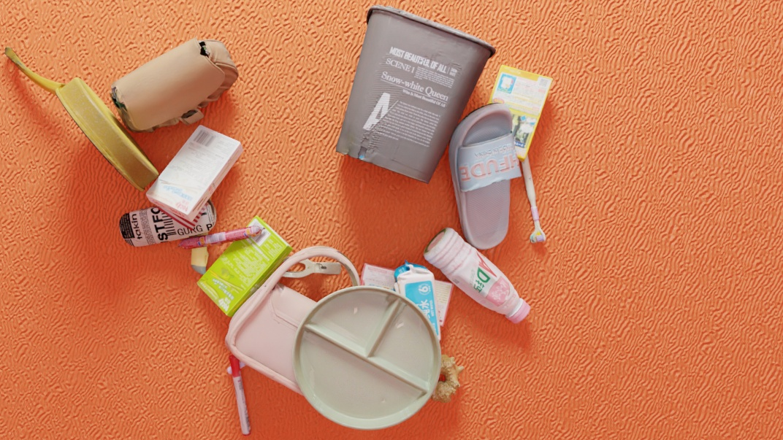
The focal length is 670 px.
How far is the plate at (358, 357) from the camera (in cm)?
103.9
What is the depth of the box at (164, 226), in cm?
112.8
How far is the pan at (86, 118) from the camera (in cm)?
106.8
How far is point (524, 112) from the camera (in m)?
1.091
